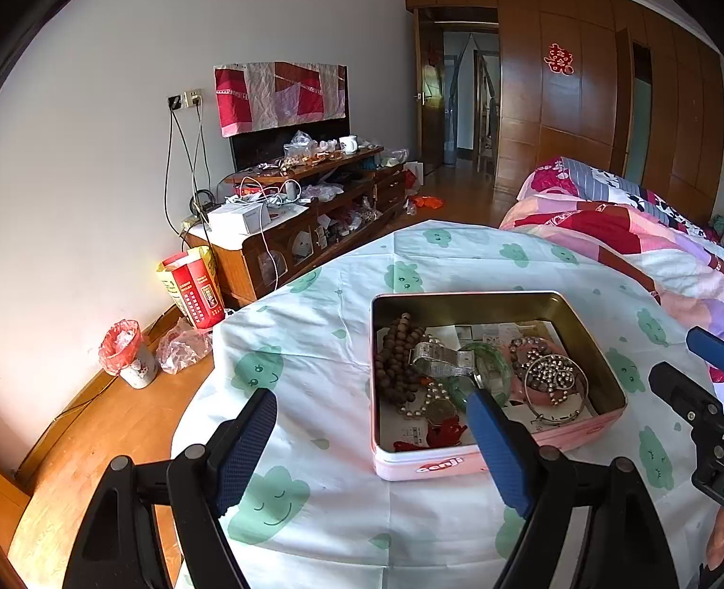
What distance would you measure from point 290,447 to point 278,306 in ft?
0.573

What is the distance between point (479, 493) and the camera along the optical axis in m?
0.152

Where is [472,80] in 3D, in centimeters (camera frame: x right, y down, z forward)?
(177.7, -358.7, 362.9)

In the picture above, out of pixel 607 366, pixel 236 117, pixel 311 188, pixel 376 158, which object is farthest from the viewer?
pixel 376 158

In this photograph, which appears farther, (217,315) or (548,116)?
(548,116)

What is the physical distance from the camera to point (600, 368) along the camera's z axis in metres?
0.181

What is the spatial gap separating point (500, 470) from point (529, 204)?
1.068 m

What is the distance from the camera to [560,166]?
1.176 m

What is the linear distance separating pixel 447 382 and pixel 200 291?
1.174 meters

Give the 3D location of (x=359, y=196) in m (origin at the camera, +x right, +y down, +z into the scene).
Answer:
(-0.019, -0.588, 1.680)

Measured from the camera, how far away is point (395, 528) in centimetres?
13.7

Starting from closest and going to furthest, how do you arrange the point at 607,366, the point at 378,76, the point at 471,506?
1. the point at 471,506
2. the point at 607,366
3. the point at 378,76

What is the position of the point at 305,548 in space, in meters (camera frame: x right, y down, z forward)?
(-0.035, 0.149, 0.122)

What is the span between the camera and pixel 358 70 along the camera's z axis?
68.31 inches

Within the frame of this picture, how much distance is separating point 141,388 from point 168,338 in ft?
0.855

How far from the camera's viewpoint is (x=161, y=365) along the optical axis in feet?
3.174

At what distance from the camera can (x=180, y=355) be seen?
38.58 inches

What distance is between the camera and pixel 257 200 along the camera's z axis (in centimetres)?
121.2

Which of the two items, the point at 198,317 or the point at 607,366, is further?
the point at 198,317

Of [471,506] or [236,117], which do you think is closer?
[471,506]

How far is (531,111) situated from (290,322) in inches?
120.81

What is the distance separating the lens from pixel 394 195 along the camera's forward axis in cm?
194.5

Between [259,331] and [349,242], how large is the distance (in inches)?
53.36
